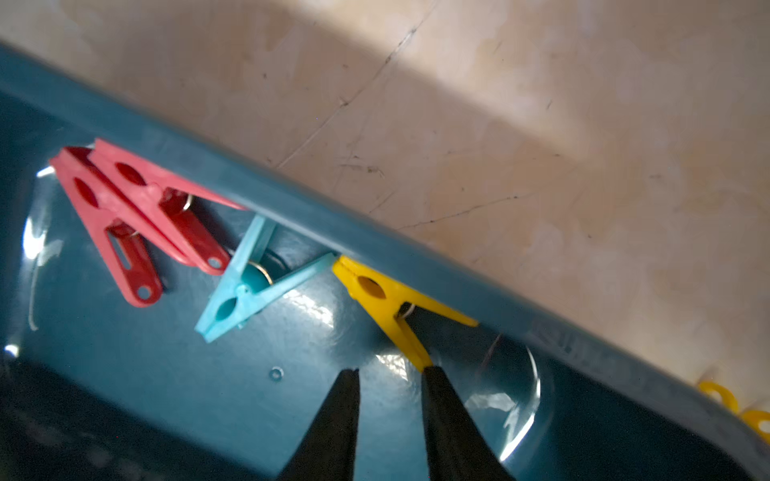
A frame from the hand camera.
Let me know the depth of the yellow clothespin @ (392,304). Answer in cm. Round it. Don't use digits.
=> ten centimetres
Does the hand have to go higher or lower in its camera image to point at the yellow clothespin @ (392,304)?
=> up
